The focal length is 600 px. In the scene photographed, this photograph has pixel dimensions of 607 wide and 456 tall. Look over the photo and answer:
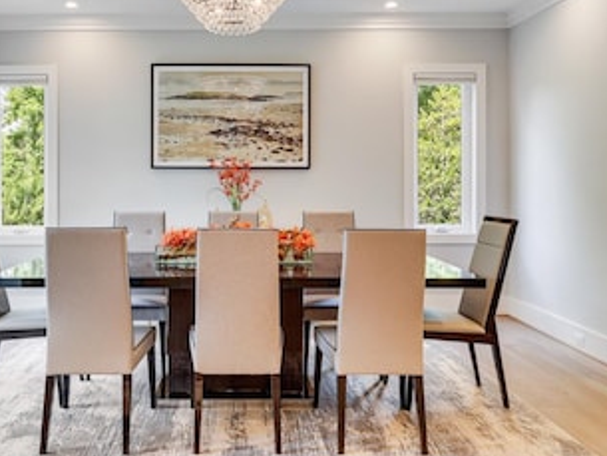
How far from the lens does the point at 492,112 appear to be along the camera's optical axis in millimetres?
5319

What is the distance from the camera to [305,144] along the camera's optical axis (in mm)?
5108

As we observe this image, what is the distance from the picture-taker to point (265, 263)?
2582mm

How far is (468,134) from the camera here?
17.7 feet

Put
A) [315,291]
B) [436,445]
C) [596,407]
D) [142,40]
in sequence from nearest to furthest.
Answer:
[436,445] < [596,407] < [315,291] < [142,40]

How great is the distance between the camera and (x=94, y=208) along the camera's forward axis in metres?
4.96

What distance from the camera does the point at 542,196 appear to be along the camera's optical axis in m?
4.87

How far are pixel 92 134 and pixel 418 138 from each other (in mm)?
2825

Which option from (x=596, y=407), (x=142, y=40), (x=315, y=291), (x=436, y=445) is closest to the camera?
(x=436, y=445)

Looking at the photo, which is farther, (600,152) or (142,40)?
(142,40)

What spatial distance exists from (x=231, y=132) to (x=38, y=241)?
188 centimetres

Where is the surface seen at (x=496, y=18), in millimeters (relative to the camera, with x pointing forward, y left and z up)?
(5228, -1626, 1804)

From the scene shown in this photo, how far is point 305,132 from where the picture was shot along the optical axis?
16.7 ft

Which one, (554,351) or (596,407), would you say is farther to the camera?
(554,351)

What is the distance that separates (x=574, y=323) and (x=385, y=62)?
248 cm

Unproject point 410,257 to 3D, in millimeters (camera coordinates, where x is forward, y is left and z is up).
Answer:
(2659, -446, -118)

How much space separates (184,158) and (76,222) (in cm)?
107

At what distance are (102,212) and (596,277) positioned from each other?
3.73 metres

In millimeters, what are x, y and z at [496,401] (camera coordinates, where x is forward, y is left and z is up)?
(3419, -1004, -907)

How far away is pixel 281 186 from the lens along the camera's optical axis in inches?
202

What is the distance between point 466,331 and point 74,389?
2162 millimetres

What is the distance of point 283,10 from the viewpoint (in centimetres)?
481

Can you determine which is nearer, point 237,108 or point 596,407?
point 596,407
